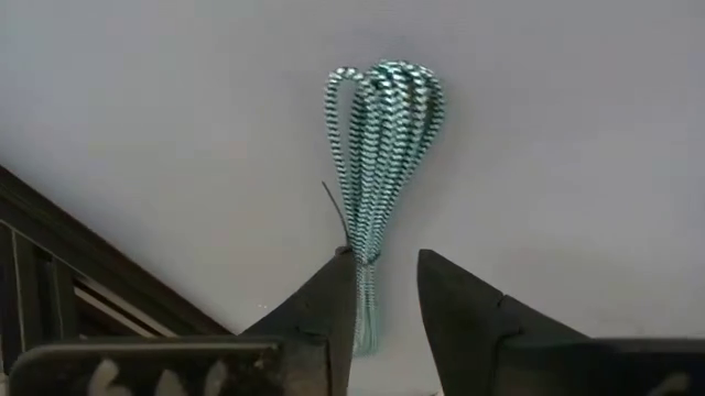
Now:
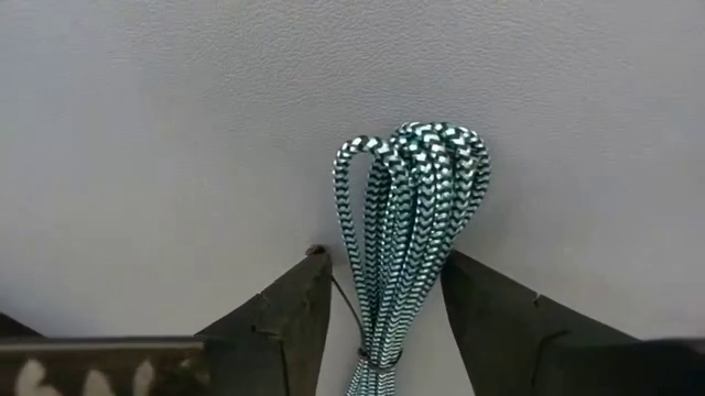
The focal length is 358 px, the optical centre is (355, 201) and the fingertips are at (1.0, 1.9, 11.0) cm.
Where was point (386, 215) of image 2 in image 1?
[364, 136]
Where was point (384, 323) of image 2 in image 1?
[364, 225]
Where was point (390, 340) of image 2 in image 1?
[370, 241]
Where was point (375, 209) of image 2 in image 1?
[357, 130]
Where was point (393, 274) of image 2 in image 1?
[367, 185]
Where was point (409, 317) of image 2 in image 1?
[381, 221]
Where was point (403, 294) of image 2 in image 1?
[376, 201]
